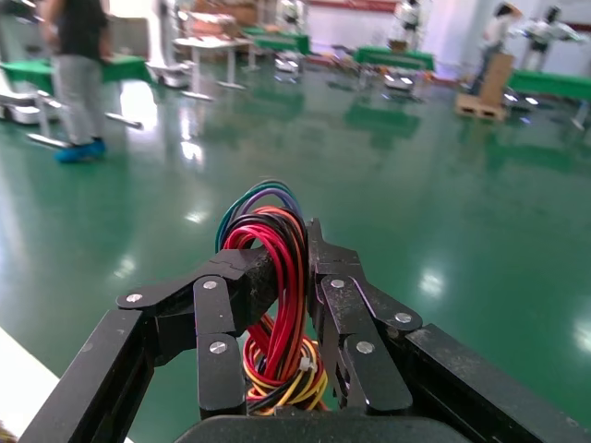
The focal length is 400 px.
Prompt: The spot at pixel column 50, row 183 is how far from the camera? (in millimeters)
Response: 2753

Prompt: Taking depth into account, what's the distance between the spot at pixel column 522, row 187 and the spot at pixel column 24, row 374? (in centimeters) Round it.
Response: 361

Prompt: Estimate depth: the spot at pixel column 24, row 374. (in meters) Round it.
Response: 0.72

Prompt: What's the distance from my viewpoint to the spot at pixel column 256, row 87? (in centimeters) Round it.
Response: 591

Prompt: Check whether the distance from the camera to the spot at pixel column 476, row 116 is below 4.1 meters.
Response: no

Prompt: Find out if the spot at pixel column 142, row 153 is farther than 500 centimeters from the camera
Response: no

